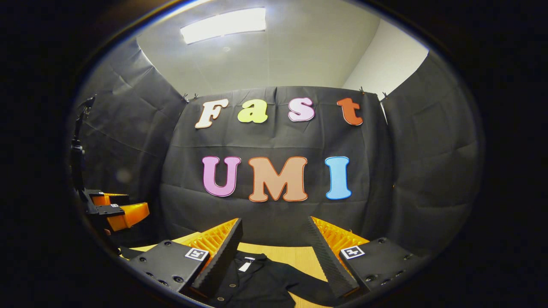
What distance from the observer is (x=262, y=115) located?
38.72 inches

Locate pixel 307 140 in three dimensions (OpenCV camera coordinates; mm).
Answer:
(240, -205, 886)

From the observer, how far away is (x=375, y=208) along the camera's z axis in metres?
0.718

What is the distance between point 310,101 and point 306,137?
378mm

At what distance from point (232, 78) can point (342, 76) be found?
6.428 feet

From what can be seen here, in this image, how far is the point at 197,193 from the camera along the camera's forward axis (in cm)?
88.7

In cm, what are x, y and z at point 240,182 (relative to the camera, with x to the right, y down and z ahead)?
(-19.3, 10.3, 87.5)

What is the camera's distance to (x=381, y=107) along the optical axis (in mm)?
869

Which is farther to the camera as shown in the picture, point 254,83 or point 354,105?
point 254,83

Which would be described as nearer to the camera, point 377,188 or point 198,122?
point 377,188

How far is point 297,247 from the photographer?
741 millimetres

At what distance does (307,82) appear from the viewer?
2066 mm

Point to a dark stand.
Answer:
(78, 150)

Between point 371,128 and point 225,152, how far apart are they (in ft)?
3.625

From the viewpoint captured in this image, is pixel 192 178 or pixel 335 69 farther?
pixel 335 69

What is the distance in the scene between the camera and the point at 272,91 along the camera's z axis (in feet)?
3.419

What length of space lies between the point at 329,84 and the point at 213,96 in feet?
7.000

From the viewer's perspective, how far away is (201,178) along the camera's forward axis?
0.910 meters
